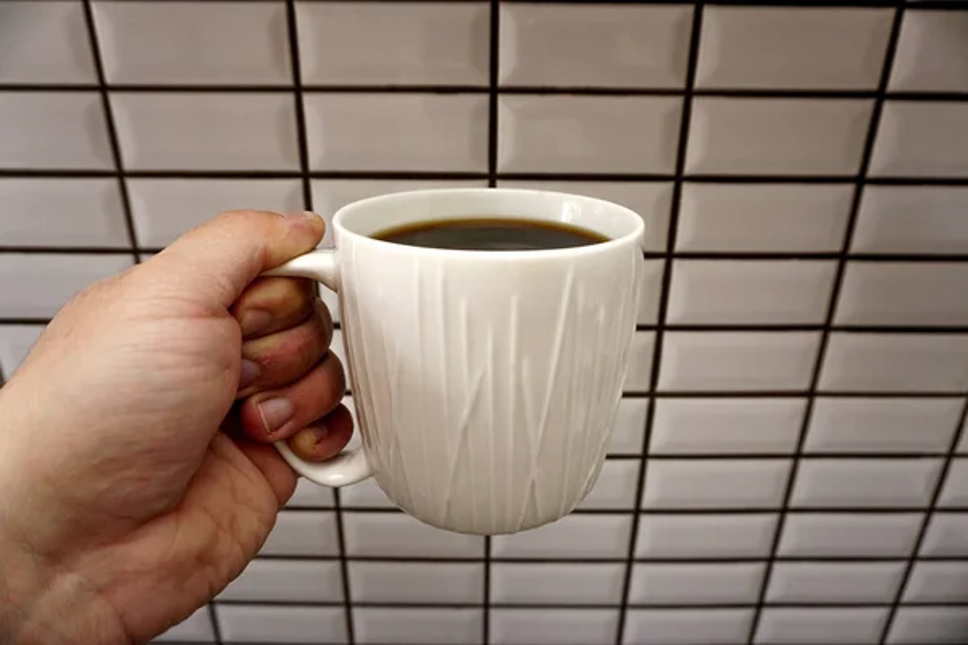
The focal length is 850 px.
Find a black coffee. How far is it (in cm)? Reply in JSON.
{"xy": [491, 234], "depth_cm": 25.1}
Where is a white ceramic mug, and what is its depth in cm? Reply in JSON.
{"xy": [479, 357], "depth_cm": 20.4}
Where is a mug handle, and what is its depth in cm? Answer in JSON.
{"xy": [346, 460], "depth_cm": 26.0}
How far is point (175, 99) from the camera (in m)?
0.31
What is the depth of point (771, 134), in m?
0.32
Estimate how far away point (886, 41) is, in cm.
30.5
